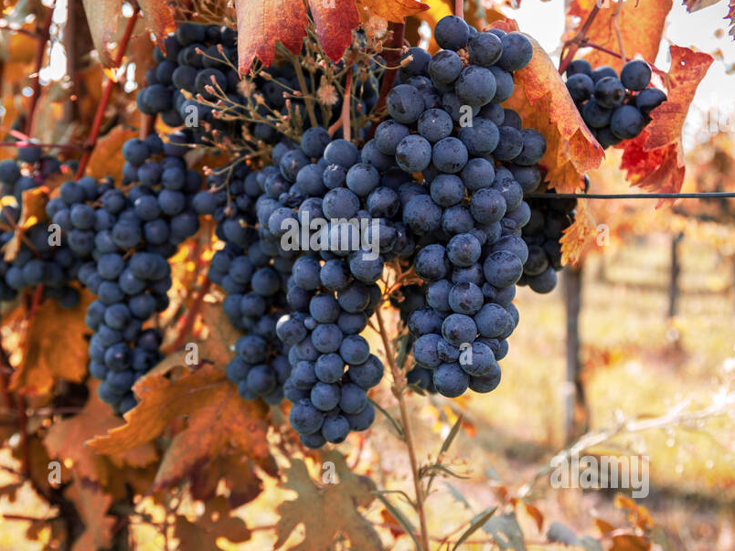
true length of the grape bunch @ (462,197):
17.9 cm.
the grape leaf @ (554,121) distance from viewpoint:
39.7 cm.
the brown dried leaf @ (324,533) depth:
55.4 cm.
